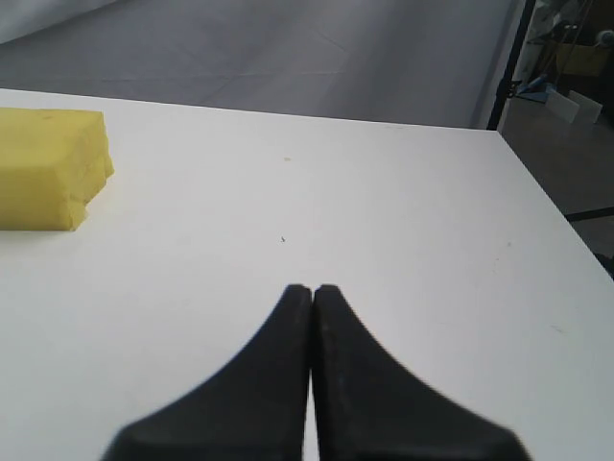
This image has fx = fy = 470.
Of the spot at (472, 227) and the spot at (588, 326), the more remote from the camera is the spot at (472, 227).
The camera is separated from the sponge near (48, 168) by thirty-eight centimetres.
From where the picture was taken, the spot at (321, 349) is about nine centimetres away.
The depth of the spot at (159, 21) is one hundred six centimetres.
Comparing the spot at (381, 113) with the spot at (116, 107), the nearer to the camera is the spot at (116, 107).
The vector from the sponge near (48, 168) to the spot at (381, 113) has a length of ninety centimetres.
The segment joining the spot at (204, 98) and the spot at (588, 326) has a length of ninety-nine centimetres.
The estimated distance from the spot at (321, 349) to the spot at (472, 227) is forty-two centimetres.
